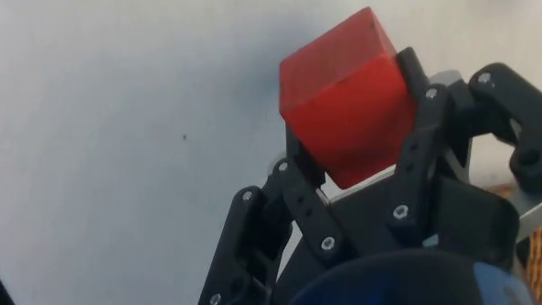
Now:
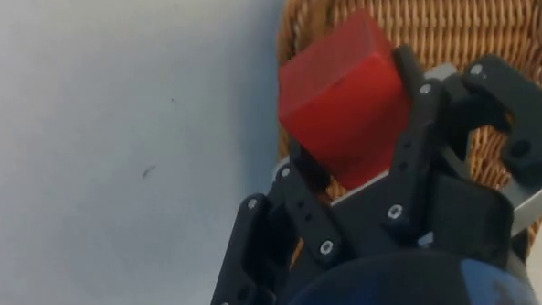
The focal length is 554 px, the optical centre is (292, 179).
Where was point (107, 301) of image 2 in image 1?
out of view
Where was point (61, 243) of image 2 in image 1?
out of view
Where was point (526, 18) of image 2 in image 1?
out of view
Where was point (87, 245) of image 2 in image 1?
out of view
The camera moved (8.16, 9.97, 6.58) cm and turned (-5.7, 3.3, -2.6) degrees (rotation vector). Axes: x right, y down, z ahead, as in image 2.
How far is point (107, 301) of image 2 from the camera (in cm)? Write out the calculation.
In image 1: out of view, so can't triangulate
Depth by eye ≈ 53.9 cm
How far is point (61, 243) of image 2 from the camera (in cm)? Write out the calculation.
In image 1: out of view, so can't triangulate
Depth by eye ≈ 48.5 cm
